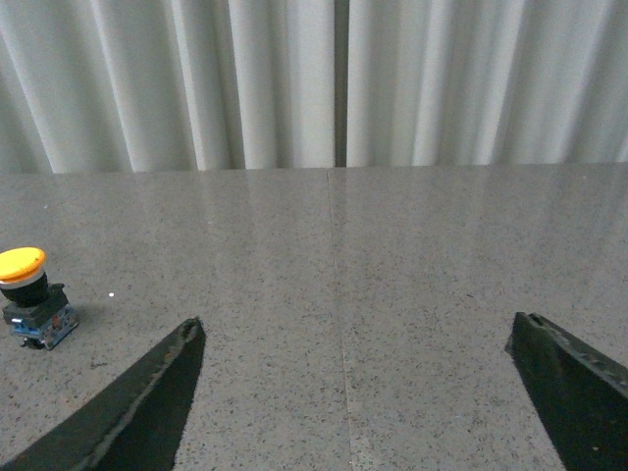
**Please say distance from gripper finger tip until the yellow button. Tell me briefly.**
roughly 29.5 centimeters

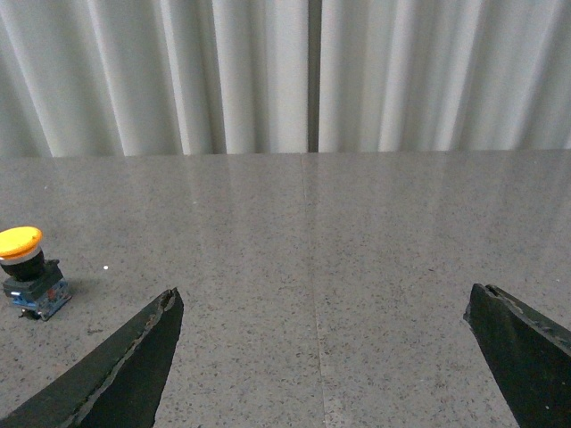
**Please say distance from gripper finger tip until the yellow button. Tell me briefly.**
roughly 29.4 centimeters

